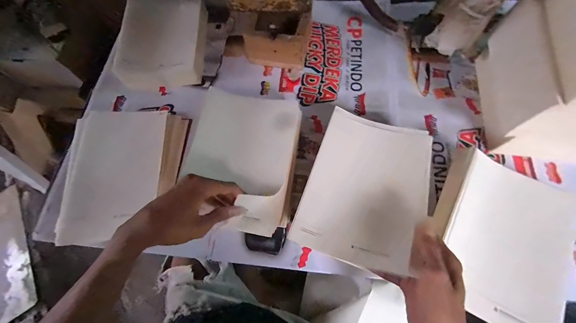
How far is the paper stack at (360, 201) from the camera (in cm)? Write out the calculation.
Endpoints: (391, 125), (350, 264)
Real span ≈ 21.8 cm
Apparent span = √((391 - 350)² + (264 - 125)²) = 145 px
Focal length ≈ 250 px
Distance = focal length · real span / apparent span = 250 · 21.8 / 145 = 37.6 cm
